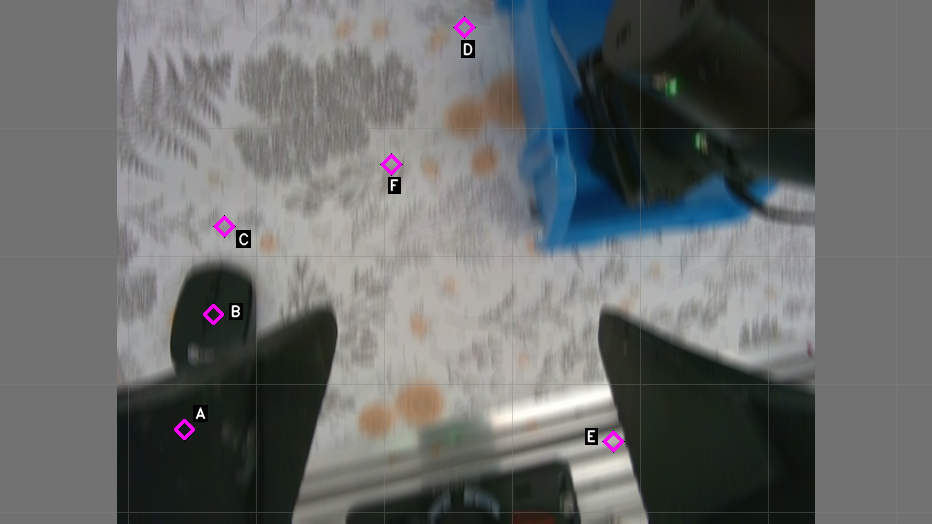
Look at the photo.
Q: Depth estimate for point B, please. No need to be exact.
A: 13 in
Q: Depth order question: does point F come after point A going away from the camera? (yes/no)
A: Yes
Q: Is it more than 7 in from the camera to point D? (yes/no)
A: Yes
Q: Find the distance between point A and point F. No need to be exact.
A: 12 in
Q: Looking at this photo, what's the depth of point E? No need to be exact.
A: 15 in
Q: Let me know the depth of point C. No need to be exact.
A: 14 in
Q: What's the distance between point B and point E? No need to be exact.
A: 14 in
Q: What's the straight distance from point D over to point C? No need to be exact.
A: 10 in
